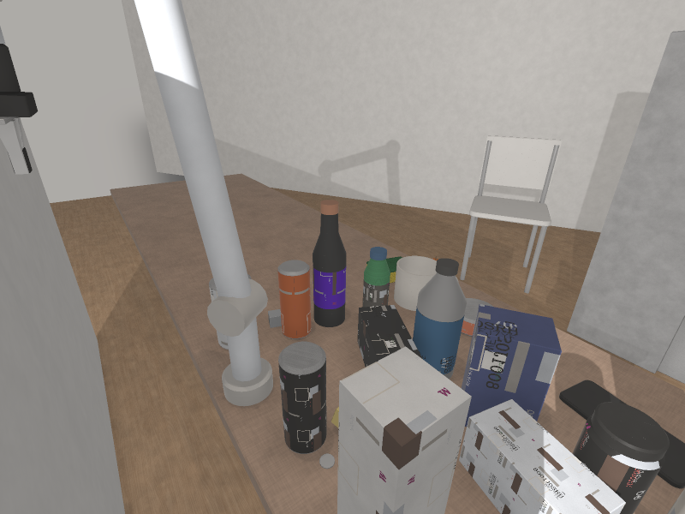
Question: Give the 3D distance separating the cube located at (275,318) and the jar located at (622,450).
Answer: Roughly 505 millimetres.

Question: Give the 3D distance separating the point at (253,388) and the can located at (303,396).
Answer: Roughly 127 millimetres.

Question: Give the 3D distance separating the point at (552,365) and the point at (680,254).
Answer: Roughly 1484 millimetres.

Question: Give the 3D distance separating the point at (660,271) and the point at (456,476).
Answer: Roughly 1580 millimetres.

Question: Give the 3D distance separating the point at (481,289) and the point at (10,362).
Answer: Roughly 2170 millimetres.

Question: Is the point at (552,365) nearer the camera than the jar located at (622,450), or is it the reverse?
Answer: The jar located at (622,450).

